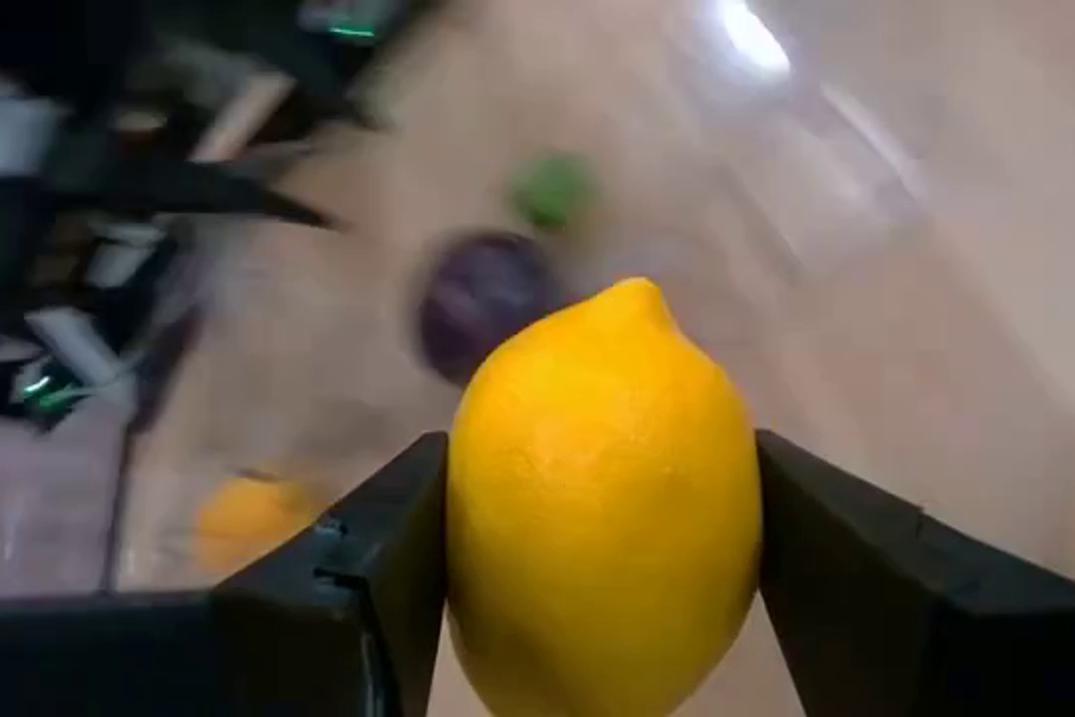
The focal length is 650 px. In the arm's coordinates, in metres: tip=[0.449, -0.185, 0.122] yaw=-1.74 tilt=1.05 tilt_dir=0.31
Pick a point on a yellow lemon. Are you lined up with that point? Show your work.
Yellow lemon: at (606, 506)
Going straight down, the gripper lands at: (592, 470)
Offset right in the picture ≈ 0.015 m
Offset up in the picture ≈ -0.014 m
Picture right, in the arm's axes = (cos(yaw), sin(yaw)) = (cos(-1.74), sin(-1.74)) = (-0.168, -0.986)
Picture up, in the arm's axes = (-sin(yaw), cos(yaw)) = (0.986, -0.168)
Move = offset right × picture right + offset up × picture up = 0.015 × (-0.168, -0.986) + (-0.014) × (0.986, -0.168) = (-0.016, -0.012) m
New position = tip + move = (0.449, -0.185) + (-0.016, -0.012) = (0.433, -0.197) m
Distance to move = √((-0.016)² + (-0.012)²) = 0.02000 m
Lined up (within 0.02 m)? 0.02000 ≥ 0.02, so no
